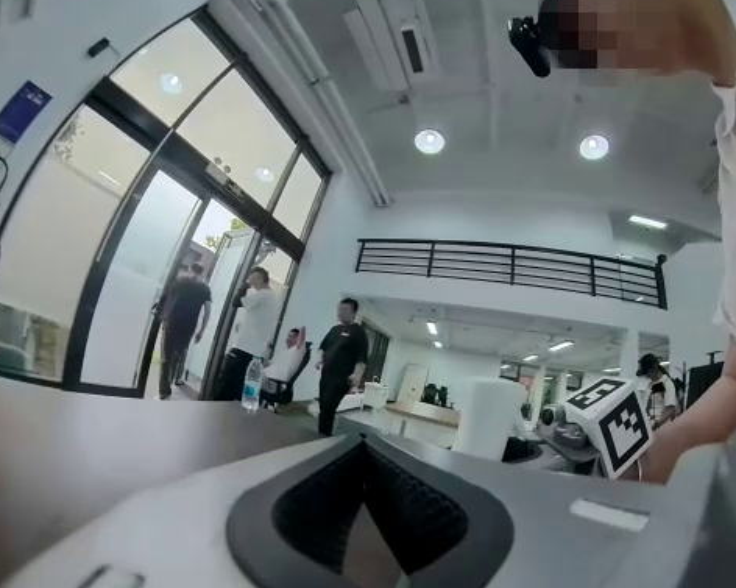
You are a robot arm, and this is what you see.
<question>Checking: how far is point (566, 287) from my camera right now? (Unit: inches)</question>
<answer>The camera is 135.5 inches from point (566, 287).</answer>
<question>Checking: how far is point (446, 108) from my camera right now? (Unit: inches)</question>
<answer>The camera is 148.9 inches from point (446, 108).</answer>
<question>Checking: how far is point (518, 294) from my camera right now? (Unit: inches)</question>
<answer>The camera is 144.4 inches from point (518, 294).</answer>
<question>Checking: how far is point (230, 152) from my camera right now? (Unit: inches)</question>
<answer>The camera is 96.5 inches from point (230, 152).</answer>
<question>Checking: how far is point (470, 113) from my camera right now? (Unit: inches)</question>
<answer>The camera is 148.4 inches from point (470, 113).</answer>
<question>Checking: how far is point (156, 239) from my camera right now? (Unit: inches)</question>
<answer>The camera is 72.5 inches from point (156, 239).</answer>
